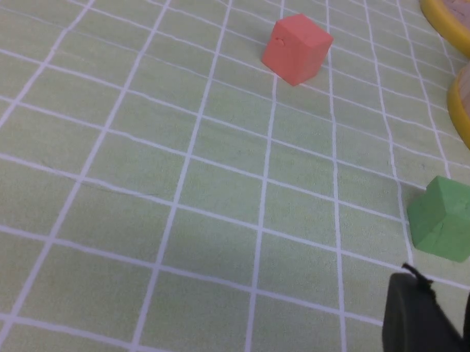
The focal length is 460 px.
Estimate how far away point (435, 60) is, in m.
0.49
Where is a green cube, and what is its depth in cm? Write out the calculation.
Position in the image: (451, 217)
Endpoints: (439, 255), (464, 185)
Apparent size = √((464 − 439)² + (255 − 185)²) = 74 px
True size ≈ 4.7 cm
Depth = focal length × true size / apparent size = 460 × 4.7 / 74 = 29.2 cm
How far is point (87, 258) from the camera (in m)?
0.21
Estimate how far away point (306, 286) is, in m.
0.24
